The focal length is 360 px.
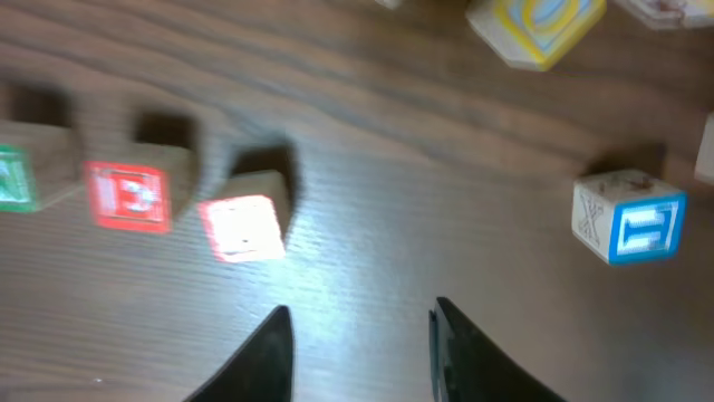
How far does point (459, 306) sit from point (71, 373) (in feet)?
0.815

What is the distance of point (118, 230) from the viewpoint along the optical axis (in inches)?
7.46

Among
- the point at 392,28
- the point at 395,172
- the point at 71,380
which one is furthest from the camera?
the point at 71,380

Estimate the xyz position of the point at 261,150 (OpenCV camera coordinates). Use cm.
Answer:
(-4.4, -2.3, 17.3)

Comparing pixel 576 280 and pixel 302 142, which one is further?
pixel 576 280

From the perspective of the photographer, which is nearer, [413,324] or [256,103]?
[256,103]

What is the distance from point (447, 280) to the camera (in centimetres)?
20.2

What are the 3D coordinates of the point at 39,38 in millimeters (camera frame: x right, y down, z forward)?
(-134, -68, 153)

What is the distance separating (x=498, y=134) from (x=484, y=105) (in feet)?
0.051

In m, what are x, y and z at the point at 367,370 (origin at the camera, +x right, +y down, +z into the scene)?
(0.009, 0.109, 0.229)

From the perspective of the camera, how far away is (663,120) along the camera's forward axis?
16.7cm

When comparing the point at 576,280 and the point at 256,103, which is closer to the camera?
the point at 256,103

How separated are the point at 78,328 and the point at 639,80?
32.7 cm

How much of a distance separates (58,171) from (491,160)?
0.657ft

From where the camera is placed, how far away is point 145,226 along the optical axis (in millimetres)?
154

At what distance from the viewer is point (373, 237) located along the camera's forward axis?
191 mm

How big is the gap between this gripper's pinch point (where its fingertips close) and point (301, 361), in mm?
151

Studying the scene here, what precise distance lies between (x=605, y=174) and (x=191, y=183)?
0.202 meters

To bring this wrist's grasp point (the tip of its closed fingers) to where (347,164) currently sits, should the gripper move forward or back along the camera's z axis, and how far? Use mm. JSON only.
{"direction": "forward", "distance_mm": 81}

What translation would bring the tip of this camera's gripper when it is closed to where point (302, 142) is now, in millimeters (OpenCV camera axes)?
(-24, -62, 76)

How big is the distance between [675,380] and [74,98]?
1.245 ft

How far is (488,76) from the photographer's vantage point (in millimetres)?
159

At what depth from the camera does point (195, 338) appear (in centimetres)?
21.9

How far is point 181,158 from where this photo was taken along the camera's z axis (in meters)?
0.165

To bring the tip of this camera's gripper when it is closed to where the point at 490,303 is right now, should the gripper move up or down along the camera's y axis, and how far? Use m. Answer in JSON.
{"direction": "down", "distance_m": 0.025}

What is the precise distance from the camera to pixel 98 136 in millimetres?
170

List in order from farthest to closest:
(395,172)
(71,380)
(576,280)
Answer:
(71,380) → (576,280) → (395,172)
